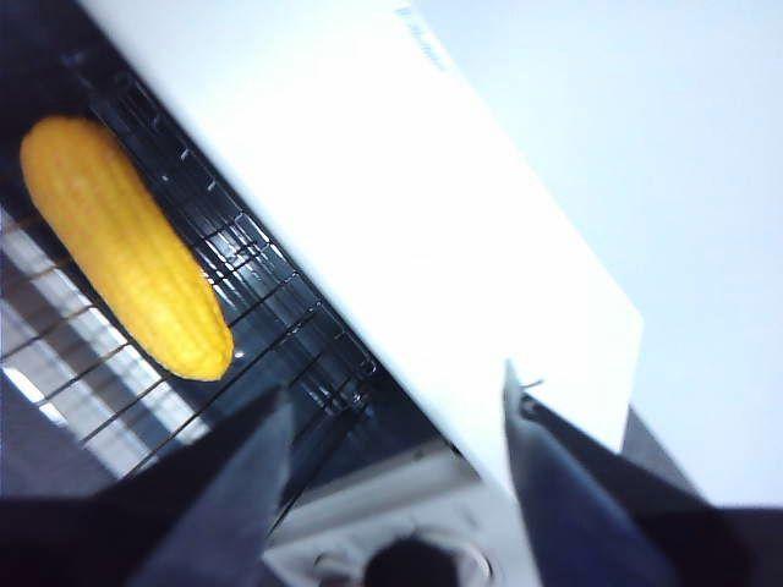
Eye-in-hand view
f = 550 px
Before I go further, how long is the corn seen at (124,245)? In metres, please. 0.133
Determine whether the corn seen at (124,245) is narrower than 0.059 meters. yes
